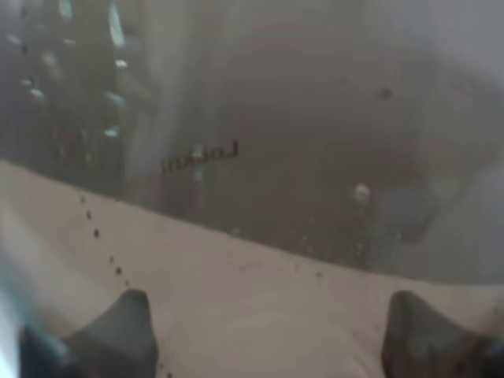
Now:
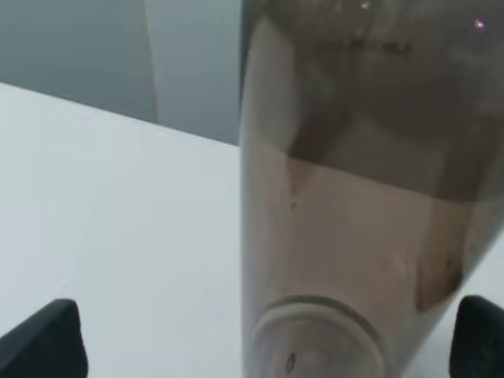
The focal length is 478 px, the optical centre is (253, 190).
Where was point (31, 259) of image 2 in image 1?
out of view
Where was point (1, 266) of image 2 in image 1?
out of view
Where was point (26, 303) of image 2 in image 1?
out of view
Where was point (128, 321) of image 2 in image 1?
out of view
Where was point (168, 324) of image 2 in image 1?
out of view
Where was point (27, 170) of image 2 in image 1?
out of view
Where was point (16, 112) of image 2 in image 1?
out of view
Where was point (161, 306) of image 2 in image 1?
out of view
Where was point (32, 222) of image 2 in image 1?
out of view
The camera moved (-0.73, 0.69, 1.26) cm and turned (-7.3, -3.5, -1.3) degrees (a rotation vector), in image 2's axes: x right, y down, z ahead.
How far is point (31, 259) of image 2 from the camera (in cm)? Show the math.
Same point in image 1: out of view, so can't triangulate
Estimated depth ≈ 24.9 cm
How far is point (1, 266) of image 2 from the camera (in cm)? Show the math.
Same point in image 1: out of view, so can't triangulate
Estimated depth ≈ 24.5 cm
